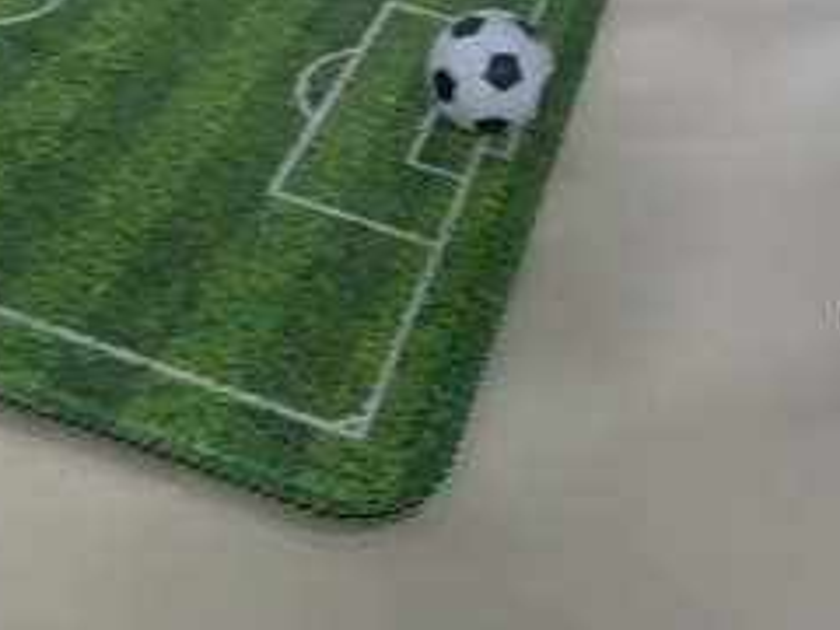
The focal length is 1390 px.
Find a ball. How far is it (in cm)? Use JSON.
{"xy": [484, 64], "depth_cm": 24.4}
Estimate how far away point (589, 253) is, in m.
0.224
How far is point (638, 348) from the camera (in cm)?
20.6
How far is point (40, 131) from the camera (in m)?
0.231
